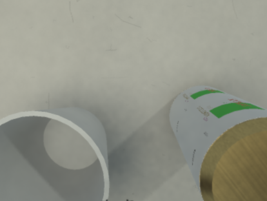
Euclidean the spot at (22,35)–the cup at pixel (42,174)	12.5 centimetres
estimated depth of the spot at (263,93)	23.6 centimetres
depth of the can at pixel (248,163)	10.7 centimetres
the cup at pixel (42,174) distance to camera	22.5 centimetres
